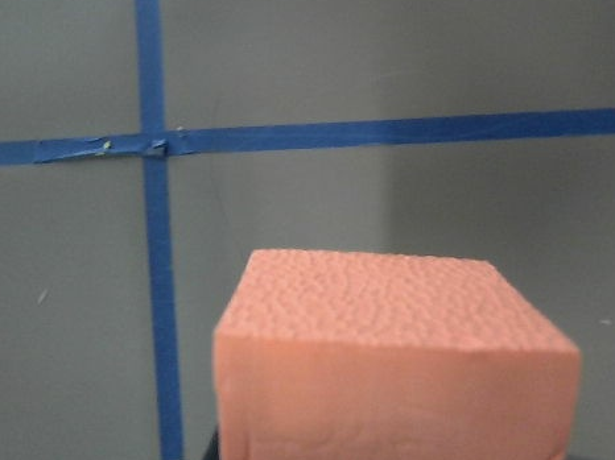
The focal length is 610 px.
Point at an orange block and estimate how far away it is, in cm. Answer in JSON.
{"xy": [391, 385], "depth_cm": 9.8}
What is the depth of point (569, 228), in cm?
23.6
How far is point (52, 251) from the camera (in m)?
0.25
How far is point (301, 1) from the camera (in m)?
0.24
